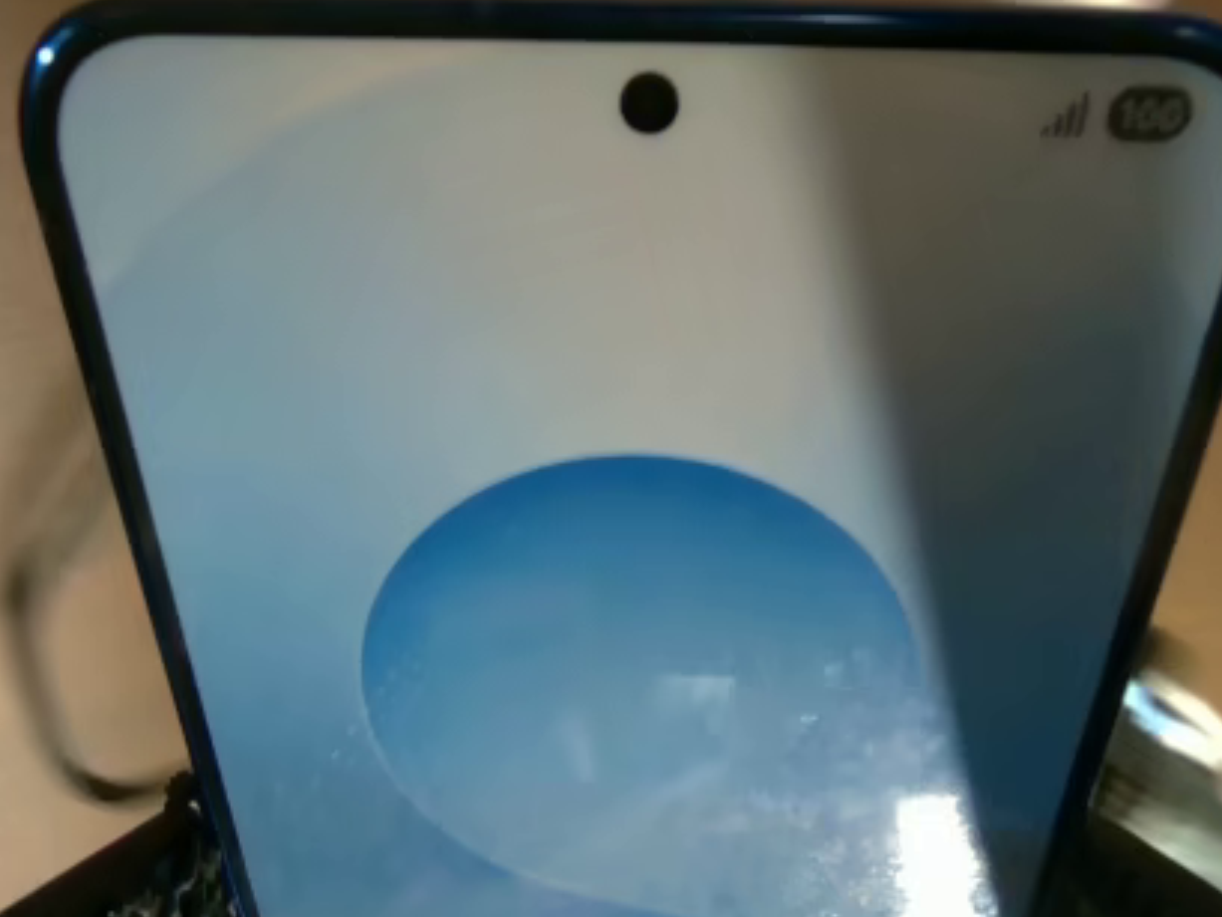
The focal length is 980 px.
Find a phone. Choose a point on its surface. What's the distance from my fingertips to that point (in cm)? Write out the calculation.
Where the fingertips would meet: pixel (630, 852), depth ≈ 9.5 cm
Phone: pixel (655, 333), depth ≈ 6.5 cm
Forward = object depth - fingertip depth = 6.5 - 9.5 = -3.0 cm
Right of the fingertips ≈ 0.2 cm
Down from the fingertips ≈ -4.5 cm
Distance = √(forward² + right² + down²) = √((-3.0)² + 0.2² + (-4.5)²) = 5.4 cm
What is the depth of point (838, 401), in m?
0.07
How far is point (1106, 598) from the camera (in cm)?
7.2
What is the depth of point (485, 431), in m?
0.07
